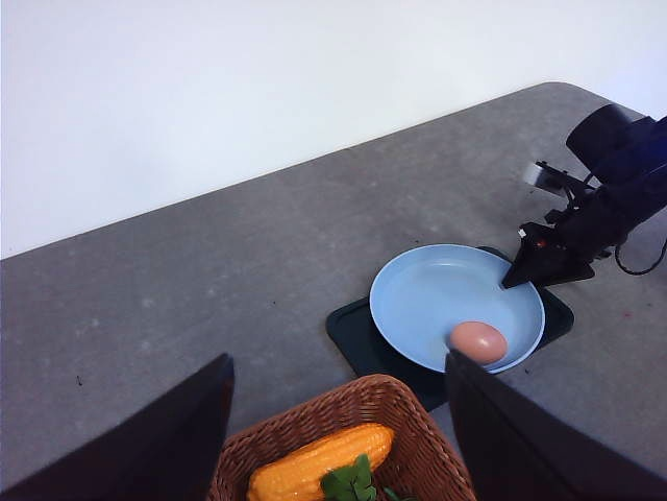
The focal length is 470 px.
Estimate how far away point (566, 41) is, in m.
1.06
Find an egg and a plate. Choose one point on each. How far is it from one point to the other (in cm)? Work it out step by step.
Egg: pixel (480, 341), depth ≈ 53.1 cm
Plate: pixel (434, 287), depth ≈ 62.8 cm
Gap in the image plane ≈ 6.3 cm
Depth gap = 62.8 - 53.1 = 9.7 cm
Total distance = √(gap in the image plane² + depth gap²) = √(6.3² + 9.7²) = 11.6 cm
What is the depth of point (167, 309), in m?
0.62
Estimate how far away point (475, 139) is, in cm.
93.2
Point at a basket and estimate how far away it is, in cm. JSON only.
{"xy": [422, 467], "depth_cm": 42.1}
